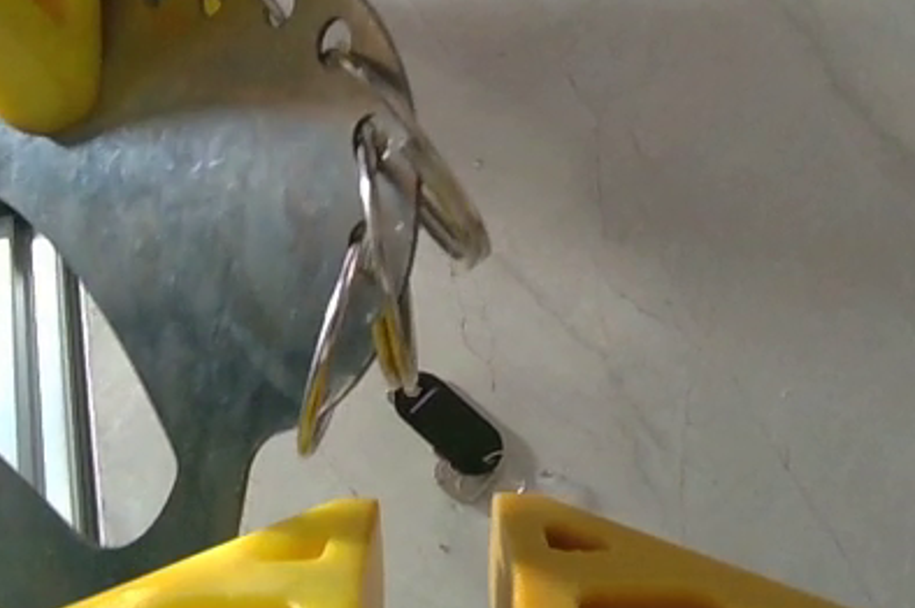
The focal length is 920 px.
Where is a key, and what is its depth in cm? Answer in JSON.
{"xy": [451, 423], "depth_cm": 34.7}
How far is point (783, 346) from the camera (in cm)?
36.9
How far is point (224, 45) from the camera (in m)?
0.089
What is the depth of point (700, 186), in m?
0.403
